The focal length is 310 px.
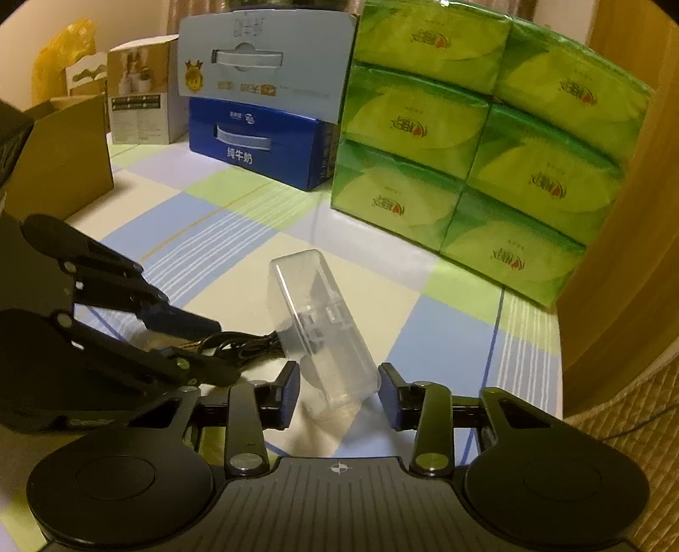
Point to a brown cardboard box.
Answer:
[63,156]

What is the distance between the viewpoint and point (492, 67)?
19.4 cm

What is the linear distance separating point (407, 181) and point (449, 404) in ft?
0.84

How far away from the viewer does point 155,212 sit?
0.27 m

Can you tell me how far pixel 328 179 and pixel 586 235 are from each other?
0.980 ft

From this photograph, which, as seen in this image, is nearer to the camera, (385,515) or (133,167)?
(385,515)

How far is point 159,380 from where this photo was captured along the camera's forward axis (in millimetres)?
115

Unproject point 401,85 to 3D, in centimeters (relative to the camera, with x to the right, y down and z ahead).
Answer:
(5.7, -19.1, 24.2)

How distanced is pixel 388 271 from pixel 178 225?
7.59 inches

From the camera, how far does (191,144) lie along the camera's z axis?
408 millimetres

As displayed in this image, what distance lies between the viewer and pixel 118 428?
5.8 cm

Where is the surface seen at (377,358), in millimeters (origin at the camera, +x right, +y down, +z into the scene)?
(24, 41, 201)

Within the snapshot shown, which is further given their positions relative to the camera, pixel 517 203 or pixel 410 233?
pixel 410 233

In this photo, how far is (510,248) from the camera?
10.92 inches

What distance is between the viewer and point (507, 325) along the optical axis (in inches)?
9.60

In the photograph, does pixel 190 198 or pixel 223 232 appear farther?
pixel 190 198

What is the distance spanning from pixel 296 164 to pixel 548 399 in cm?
35.3

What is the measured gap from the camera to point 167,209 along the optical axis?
274mm
